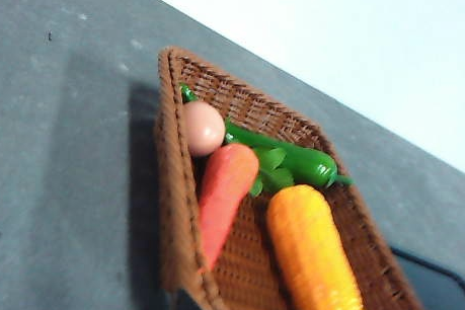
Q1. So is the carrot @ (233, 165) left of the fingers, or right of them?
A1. Right.

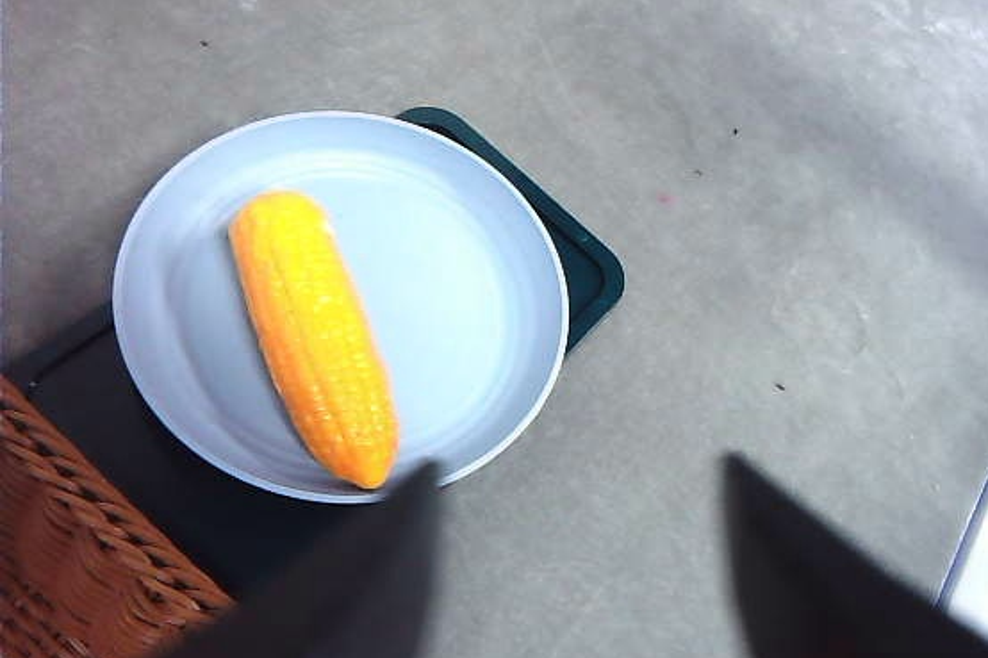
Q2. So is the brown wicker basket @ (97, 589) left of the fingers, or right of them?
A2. Left.

